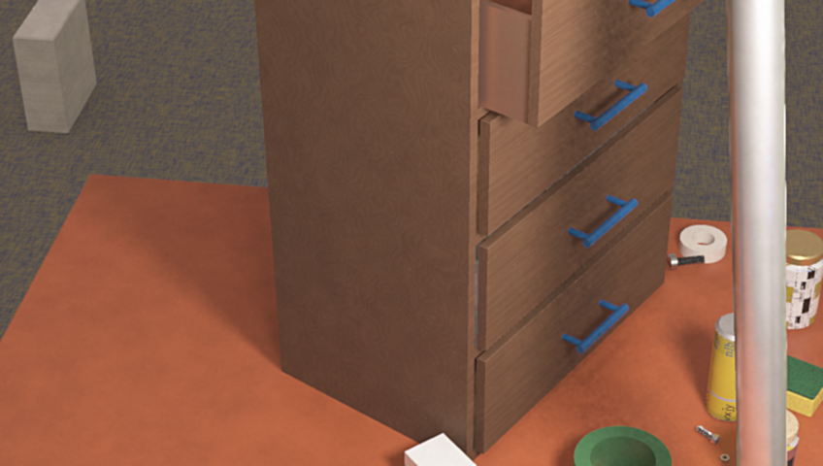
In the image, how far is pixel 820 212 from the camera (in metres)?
3.84

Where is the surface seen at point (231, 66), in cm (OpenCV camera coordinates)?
(-47.5, -43.9, 440.8)

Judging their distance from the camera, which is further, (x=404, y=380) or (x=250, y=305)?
(x=250, y=305)

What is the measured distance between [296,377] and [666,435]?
0.47 meters

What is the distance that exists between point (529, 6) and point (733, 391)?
1.740 ft

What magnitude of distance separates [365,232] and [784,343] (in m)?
0.51

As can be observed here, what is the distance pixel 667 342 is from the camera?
85.37 inches

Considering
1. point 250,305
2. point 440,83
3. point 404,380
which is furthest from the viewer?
point 250,305

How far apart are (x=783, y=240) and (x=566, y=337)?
53.2cm

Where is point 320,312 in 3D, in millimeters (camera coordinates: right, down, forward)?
(-109, 95, 2016)

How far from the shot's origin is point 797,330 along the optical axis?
7.168 feet

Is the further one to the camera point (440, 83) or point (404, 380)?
point (404, 380)

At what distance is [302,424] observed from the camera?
204.8 centimetres

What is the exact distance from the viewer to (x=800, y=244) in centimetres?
213.8

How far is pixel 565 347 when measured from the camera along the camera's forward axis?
81.13 inches

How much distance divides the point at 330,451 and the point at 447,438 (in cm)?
14.8

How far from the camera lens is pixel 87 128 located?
13.672ft

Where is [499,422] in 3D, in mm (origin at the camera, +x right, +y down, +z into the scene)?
(104, 225, 1985)

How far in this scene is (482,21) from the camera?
5.419 feet

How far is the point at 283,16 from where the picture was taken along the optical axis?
180.1cm

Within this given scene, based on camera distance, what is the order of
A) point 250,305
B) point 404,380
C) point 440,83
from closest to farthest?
point 440,83, point 404,380, point 250,305

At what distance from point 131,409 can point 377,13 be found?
0.65 metres

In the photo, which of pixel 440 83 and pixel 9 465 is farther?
pixel 9 465
